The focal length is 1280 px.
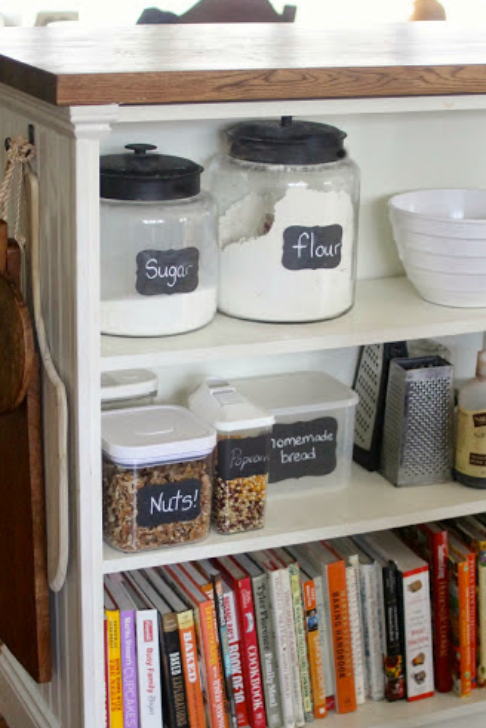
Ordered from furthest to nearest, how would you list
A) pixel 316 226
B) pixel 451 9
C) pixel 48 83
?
pixel 451 9 → pixel 316 226 → pixel 48 83

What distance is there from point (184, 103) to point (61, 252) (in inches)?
9.2

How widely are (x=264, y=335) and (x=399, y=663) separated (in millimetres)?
594

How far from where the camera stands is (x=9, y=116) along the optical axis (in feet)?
5.59

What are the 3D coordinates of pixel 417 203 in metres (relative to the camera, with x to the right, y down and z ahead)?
(0.26, -0.24, 1.95)

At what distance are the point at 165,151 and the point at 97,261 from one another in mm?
362

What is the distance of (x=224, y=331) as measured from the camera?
1.68m

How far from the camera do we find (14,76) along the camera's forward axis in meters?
1.52

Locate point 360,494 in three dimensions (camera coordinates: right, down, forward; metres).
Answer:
(0.18, 0.19, 1.91)

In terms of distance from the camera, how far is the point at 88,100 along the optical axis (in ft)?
4.61

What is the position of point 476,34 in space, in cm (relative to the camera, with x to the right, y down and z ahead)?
(35, -50, 196)

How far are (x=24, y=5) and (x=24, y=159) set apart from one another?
3.79 metres

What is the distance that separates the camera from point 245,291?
5.63 ft

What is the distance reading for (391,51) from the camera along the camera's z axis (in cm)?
172

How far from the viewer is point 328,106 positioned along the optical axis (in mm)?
1567

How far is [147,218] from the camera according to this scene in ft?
5.33

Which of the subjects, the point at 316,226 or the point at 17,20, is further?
the point at 17,20

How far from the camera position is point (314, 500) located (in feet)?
6.18

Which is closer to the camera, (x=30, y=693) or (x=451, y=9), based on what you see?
(x=30, y=693)

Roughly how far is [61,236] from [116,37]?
47cm

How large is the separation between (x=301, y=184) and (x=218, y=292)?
0.18 meters

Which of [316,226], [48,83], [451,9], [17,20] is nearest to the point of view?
[48,83]

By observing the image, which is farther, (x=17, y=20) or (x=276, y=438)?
(x=17, y=20)
